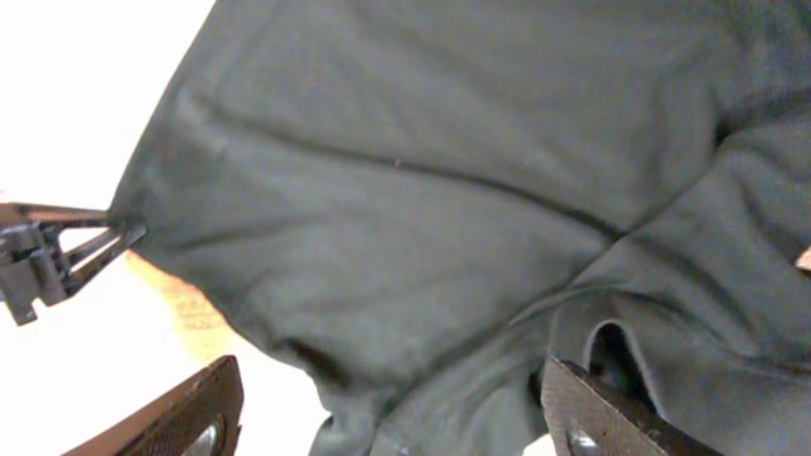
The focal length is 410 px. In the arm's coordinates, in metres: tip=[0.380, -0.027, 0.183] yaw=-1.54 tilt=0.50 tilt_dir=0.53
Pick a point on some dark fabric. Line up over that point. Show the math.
Dark fabric: pixel (444, 183)
Where the gripper would land: (474, 279)
Offset right in the picture ≈ -0.021 m
Offset up in the picture ≈ 0.067 m
Picture right, in the arm's axes = (cos(yaw), sin(yaw)) = (cos(-1.54), sin(-1.54)) = (0.031, -1.000)
Picture up, in the arm's axes = (-sin(yaw), cos(yaw)) = (1.000, 0.031)
Move = offset right × picture right + offset up × picture up = -0.021 × (0.031, -1.000) + 0.067 × (1.000, 0.031) = (0.066, 0.023) m
Goal = tip + move = (0.380, -0.027) + (0.066, 0.023) = (0.446, -0.004) m
Length of the move = √(0.066² + 0.023²) = 0.070 m
Lined up before the move (within 0.02 m)? 0.070 ≥ 0.02, so no
